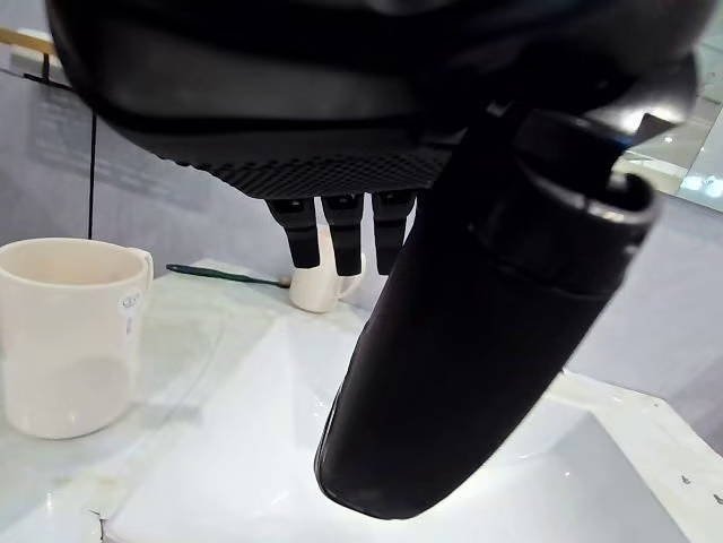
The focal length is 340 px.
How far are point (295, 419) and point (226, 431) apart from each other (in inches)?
5.28

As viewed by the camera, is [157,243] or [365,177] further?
[157,243]

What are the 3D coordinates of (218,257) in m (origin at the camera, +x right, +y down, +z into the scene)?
(-0.265, -0.048, 0.568)

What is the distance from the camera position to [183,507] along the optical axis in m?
0.226

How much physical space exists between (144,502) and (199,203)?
1.470 feet

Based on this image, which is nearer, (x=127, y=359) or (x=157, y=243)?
(x=127, y=359)

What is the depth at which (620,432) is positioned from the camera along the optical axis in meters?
0.442

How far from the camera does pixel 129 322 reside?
0.699 feet

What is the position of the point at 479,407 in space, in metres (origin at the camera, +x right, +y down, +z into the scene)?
(0.017, 0.020, 0.057)

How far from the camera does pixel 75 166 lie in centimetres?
54.5

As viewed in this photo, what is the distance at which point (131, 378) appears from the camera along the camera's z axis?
24.2cm

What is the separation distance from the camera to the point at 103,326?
0.195 metres

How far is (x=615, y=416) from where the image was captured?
0.478 m

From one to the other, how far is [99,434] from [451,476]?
0.269 m

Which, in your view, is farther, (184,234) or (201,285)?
(184,234)

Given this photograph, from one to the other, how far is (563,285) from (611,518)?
0.450m

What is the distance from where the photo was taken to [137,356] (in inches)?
9.52
